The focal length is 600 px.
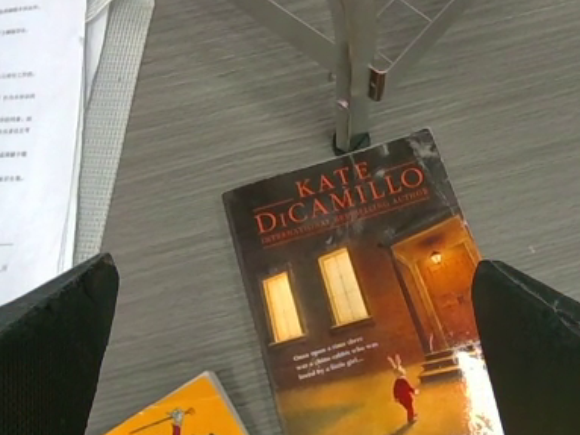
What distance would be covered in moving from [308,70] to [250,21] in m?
0.06

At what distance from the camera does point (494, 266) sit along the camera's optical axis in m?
0.14

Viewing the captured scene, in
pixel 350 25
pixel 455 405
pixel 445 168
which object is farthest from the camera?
pixel 445 168

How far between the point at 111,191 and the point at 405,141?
18.1cm

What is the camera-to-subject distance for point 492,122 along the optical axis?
0.36 meters

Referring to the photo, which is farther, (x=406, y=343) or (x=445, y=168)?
(x=445, y=168)

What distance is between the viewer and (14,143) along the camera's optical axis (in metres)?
0.38

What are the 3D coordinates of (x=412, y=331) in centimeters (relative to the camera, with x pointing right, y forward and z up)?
(6.5, 31.2, -6.0)

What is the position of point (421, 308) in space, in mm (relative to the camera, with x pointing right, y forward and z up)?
(70, 315, -48)

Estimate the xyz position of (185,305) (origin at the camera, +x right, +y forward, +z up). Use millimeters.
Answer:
(-59, 344, -50)

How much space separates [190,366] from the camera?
0.33m

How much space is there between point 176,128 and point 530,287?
11.66 inches

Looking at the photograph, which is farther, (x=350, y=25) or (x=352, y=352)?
(x=352, y=352)

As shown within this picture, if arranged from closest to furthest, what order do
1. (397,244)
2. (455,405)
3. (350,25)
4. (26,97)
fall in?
(350,25)
(455,405)
(397,244)
(26,97)

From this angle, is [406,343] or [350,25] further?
[406,343]

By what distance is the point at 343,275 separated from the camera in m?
0.33

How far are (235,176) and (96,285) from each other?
9.18 inches

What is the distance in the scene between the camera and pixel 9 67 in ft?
1.30

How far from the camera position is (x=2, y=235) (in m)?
0.36

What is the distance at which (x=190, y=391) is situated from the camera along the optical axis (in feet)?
1.01

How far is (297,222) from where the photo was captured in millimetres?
339

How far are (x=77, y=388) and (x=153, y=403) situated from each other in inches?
7.51

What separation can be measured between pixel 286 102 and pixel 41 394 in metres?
0.29
